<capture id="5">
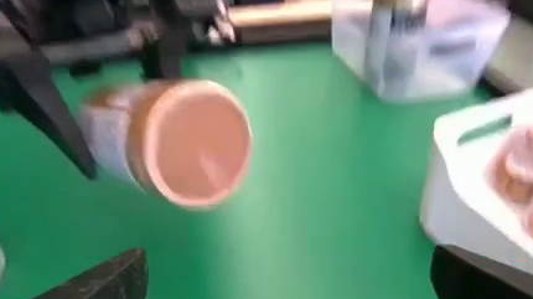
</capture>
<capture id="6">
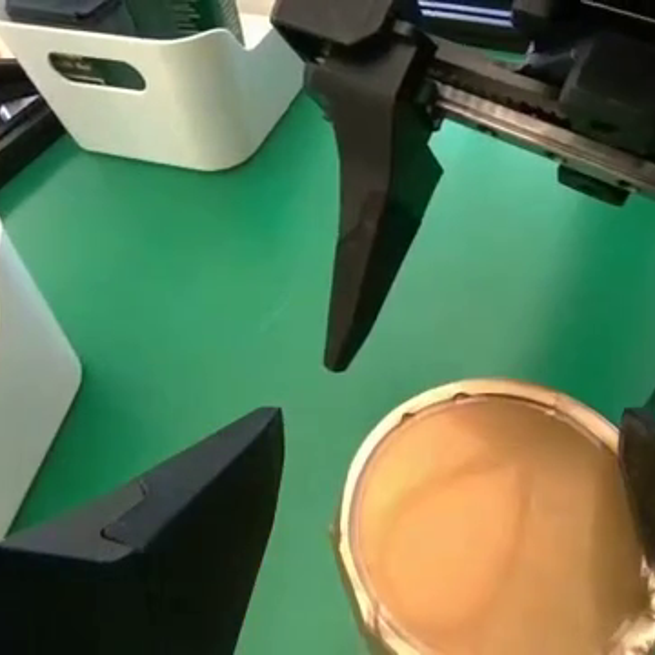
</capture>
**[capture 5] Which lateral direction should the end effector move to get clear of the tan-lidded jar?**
right

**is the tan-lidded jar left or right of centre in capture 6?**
right

